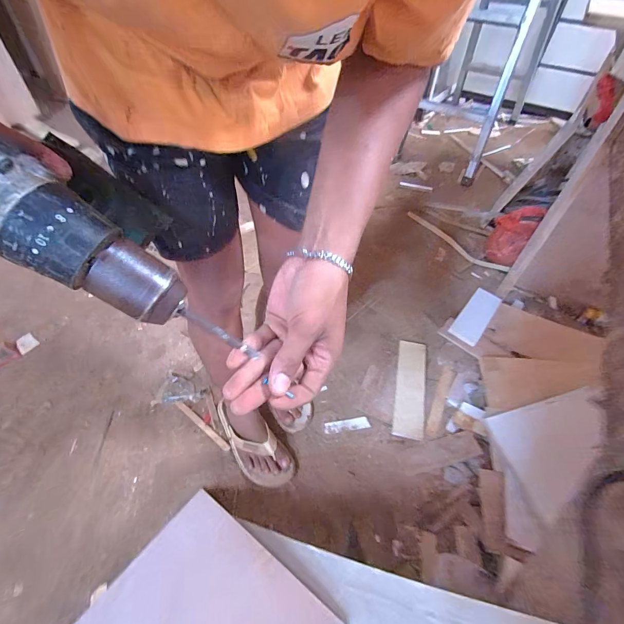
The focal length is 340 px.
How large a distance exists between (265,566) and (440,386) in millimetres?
646

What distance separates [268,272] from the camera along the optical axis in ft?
2.031

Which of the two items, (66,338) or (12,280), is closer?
(66,338)

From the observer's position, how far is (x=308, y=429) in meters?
0.918

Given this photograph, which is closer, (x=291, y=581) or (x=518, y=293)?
(x=291, y=581)

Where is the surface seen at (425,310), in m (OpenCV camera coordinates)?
(0.403, -0.005, 1.193)

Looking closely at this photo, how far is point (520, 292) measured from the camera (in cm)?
116.8

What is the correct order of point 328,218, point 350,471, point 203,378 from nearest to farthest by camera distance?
point 328,218 < point 350,471 < point 203,378

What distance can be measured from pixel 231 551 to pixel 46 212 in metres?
0.608

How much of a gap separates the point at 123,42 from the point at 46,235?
12.82 inches

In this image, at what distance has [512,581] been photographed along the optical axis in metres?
0.630

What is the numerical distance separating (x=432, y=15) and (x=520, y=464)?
2.699 feet

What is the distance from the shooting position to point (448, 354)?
101.9cm

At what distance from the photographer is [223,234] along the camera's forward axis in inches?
19.82

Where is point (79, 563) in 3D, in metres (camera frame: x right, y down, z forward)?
(-0.475, 0.513, 0.685)

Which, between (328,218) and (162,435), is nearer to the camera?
(328,218)

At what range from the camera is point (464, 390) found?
3.101 ft

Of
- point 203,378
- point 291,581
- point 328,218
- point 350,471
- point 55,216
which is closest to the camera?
point 55,216

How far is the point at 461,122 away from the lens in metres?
2.125

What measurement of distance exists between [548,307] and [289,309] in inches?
46.73

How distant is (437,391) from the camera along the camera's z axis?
951 mm

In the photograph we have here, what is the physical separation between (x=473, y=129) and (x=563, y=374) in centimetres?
176.7

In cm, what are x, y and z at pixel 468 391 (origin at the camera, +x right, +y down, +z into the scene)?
(44.4, 22.6, 95.6)
